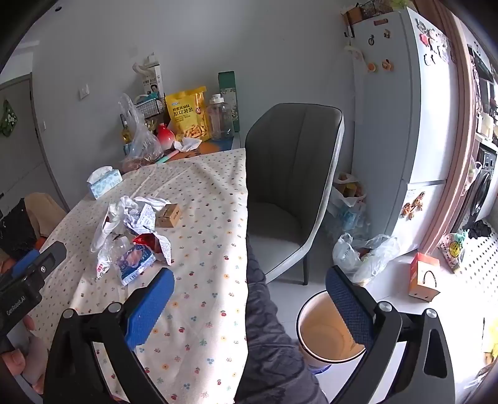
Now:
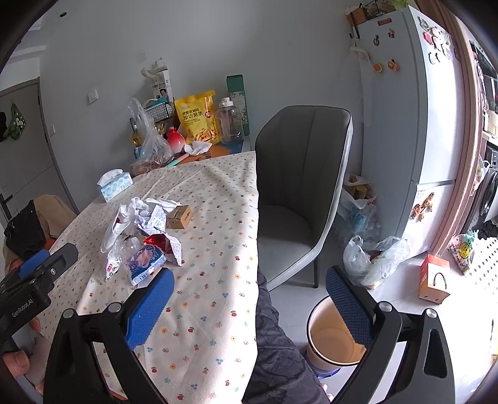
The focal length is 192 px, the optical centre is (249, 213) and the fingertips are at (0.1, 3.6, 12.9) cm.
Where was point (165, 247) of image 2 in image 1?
[154, 246]
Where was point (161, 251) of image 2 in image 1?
[151, 251]
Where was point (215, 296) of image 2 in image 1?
[205, 295]
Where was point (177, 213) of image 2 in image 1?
[166, 212]
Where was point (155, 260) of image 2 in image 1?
[144, 260]
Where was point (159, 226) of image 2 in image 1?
[148, 225]
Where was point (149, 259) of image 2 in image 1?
[139, 258]
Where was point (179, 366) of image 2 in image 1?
[171, 366]
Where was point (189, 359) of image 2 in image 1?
[180, 359]
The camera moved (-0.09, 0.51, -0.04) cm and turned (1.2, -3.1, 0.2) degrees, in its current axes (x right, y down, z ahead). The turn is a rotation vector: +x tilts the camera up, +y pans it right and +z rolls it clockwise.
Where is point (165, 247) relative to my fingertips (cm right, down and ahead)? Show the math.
In image 1: (154, 246)
Lens distortion: too large to triangulate
Depth ≈ 28.4 cm
Right of the camera ≈ -13.4 cm
Down from the camera ≈ 5.5 cm
Offset = (right, down, depth) - fingertips = (-13.4, 5.5, 28.4) - (0.1, 3.6, 12.9) = (-13.5, 1.9, 15.5) cm
Between the fingers? no
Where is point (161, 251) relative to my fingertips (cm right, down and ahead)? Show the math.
In image 1: (151, 251)
Lens distortion: too large to triangulate
Depth ≈ 27.9 cm
Right of the camera ≈ -13.9 cm
Down from the camera ≈ 6.1 cm
Offset = (right, down, depth) - fingertips = (-13.9, 6.1, 27.9) - (0.1, 3.6, 12.9) = (-14.0, 2.5, 15.0) cm
Between the fingers? no
